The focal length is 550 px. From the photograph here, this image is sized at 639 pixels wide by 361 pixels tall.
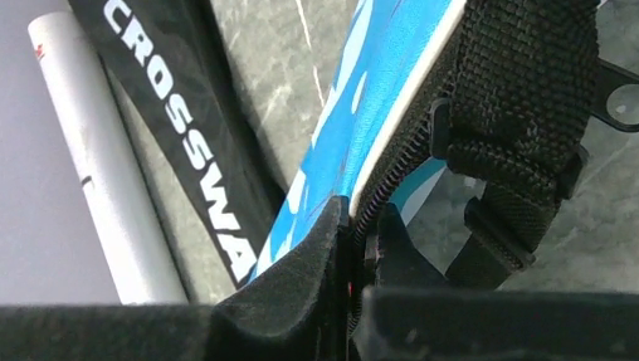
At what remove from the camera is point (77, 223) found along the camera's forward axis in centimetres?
79.7

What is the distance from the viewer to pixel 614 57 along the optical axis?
0.229 metres

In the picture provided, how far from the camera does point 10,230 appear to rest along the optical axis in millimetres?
752

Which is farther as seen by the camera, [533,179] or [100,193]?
[100,193]

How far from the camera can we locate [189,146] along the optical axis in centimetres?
54.3

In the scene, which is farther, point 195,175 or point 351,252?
point 195,175

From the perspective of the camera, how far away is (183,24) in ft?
1.615

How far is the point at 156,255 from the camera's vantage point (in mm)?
655

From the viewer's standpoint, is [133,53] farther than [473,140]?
Yes

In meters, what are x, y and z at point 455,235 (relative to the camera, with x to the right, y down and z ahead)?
(0.084, 0.034, 0.329)

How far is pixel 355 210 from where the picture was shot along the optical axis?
12.8cm

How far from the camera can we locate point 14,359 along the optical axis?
0.034 m

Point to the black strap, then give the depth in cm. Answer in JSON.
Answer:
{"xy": [520, 71], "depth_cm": 9.8}

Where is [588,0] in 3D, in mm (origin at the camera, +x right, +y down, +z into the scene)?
(48, -32, 91)

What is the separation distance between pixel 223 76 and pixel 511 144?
0.401m

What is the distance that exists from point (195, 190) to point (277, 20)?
21.0cm

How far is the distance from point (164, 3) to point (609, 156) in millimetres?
410

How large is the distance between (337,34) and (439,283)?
12.06 inches
